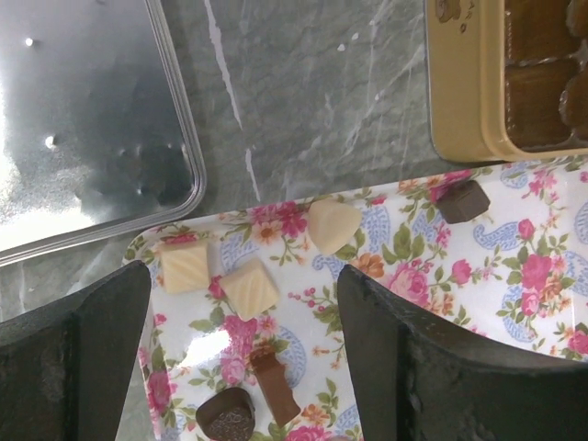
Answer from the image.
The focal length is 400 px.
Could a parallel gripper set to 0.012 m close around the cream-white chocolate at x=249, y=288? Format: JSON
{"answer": false}
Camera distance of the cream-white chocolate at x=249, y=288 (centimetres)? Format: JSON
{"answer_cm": 21.7}
